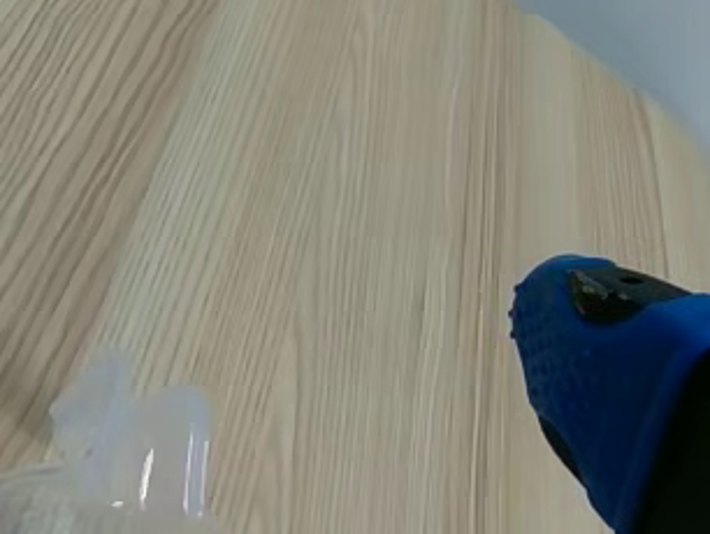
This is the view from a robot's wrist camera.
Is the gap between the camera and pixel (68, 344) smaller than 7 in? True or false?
False

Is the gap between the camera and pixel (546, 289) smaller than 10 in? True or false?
True

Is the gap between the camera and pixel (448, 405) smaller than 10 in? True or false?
False

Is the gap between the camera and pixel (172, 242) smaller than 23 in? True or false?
True

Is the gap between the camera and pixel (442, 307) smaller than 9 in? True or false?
False

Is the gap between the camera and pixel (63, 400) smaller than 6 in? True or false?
False

